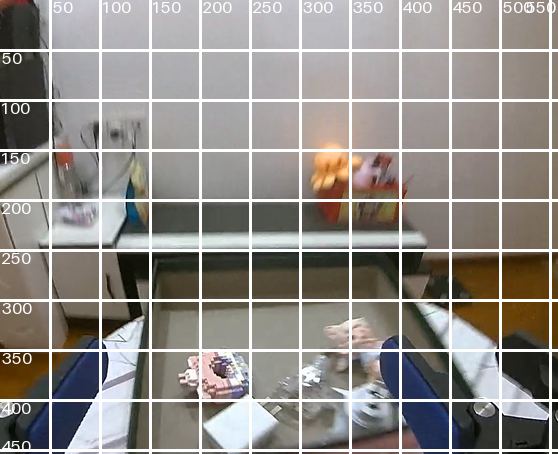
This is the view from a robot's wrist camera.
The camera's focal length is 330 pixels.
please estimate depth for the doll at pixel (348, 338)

29.9 cm.

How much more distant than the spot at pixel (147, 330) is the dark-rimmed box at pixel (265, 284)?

10.8 cm.

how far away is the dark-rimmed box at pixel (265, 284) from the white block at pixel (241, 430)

18.7 cm.

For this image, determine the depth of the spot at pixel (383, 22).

113.2 cm.

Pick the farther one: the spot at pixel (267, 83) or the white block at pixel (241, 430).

The spot at pixel (267, 83).

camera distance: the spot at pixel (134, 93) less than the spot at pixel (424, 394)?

No.

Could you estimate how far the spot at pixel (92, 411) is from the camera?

22.2 cm.

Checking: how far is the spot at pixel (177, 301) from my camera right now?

35.7 cm.

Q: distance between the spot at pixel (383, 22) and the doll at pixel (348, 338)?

131.6 cm.

